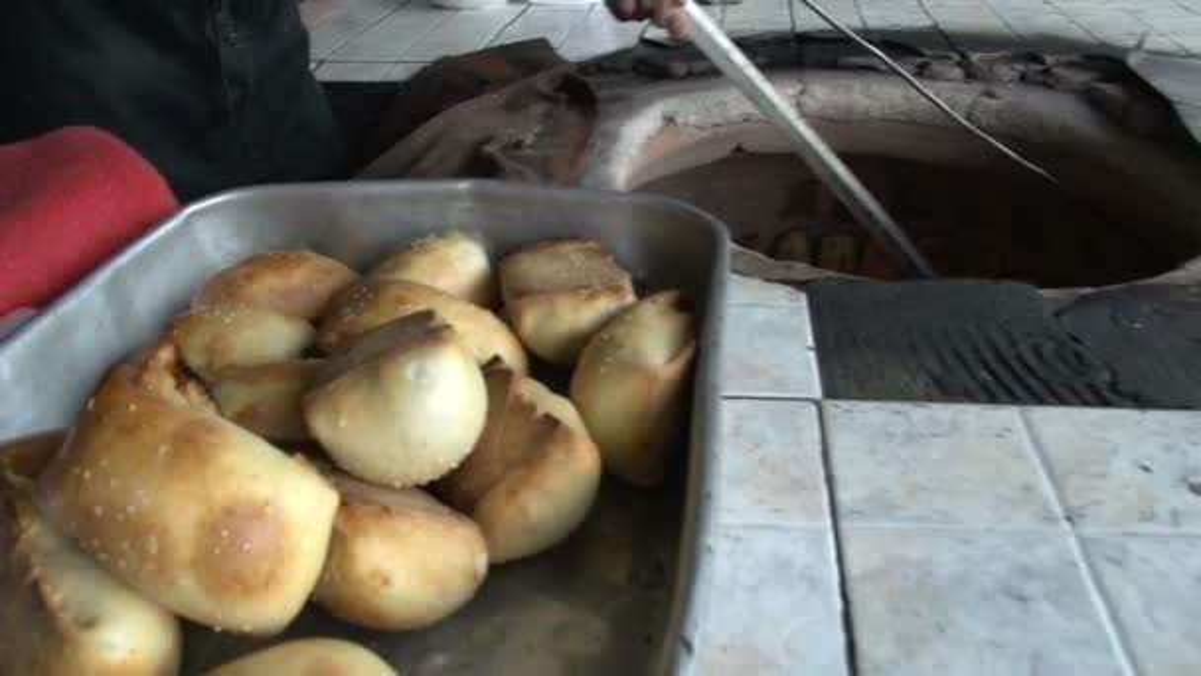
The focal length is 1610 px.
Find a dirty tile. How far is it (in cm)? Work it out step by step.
Position in the image: (935, 465)
Edge pixels: (828, 447), (1045, 487)
Span in pixels = sqrt((1045 - 828)^2 + (487 - 447)^2) = 221 px
True span: about 10.7 cm
Depth = focal length * true span / span in pixels = 1610 * 10.7 / 221 = 78.0 cm
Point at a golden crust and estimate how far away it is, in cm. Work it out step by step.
Position in the image: (188, 508)
Edge pixels: (70, 437), (315, 580)
Span in pixels = sqrt((315 - 70)^2 + (580 - 437)^2) = 284 px
True span: about 9.6 cm
Depth = focal length * true span / span in pixels = 1610 * 9.6 / 284 = 54.4 cm
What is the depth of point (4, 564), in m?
0.555
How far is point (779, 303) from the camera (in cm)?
92.9
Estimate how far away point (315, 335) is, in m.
0.667
